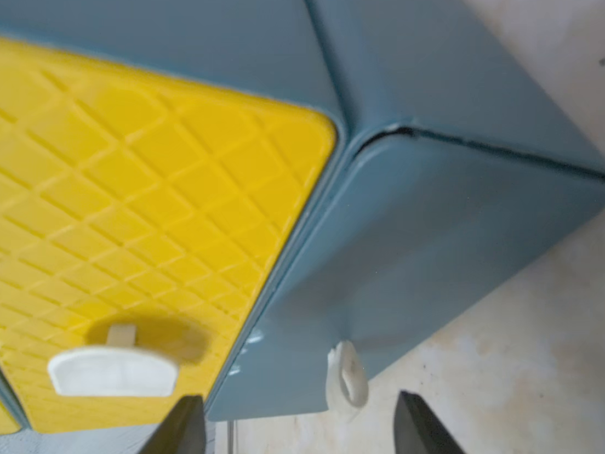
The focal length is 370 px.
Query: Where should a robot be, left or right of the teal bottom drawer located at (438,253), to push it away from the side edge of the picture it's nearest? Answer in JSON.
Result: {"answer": "right"}
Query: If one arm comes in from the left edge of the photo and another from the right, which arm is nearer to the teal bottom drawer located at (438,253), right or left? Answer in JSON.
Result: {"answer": "right"}
